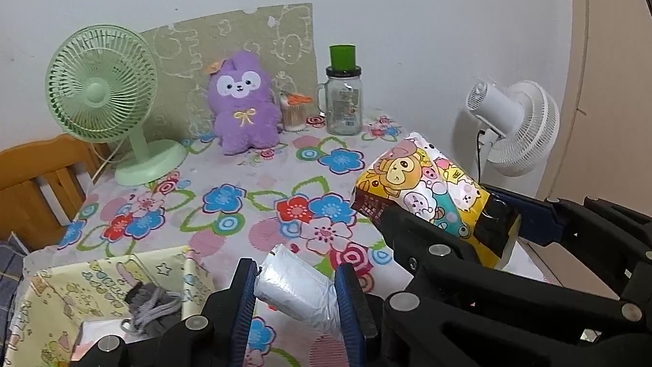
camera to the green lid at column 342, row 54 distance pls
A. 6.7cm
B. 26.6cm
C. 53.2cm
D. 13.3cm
C.
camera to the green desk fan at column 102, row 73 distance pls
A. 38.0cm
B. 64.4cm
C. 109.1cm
A.
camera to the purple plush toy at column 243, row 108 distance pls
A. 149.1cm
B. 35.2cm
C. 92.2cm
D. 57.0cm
D.
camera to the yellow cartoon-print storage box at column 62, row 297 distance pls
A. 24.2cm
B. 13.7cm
A.
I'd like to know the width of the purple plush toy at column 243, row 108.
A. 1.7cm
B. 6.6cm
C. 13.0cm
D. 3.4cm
C.
